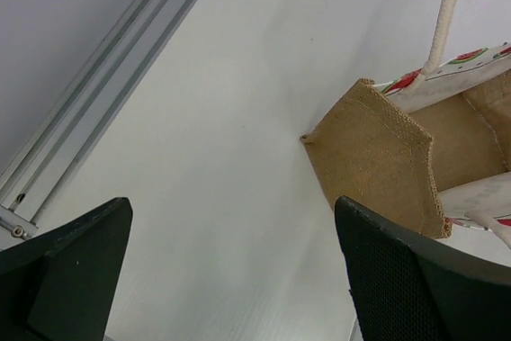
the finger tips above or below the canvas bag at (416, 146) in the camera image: below
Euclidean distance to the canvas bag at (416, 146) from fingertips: 17.6 centimetres
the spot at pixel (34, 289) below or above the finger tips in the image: below
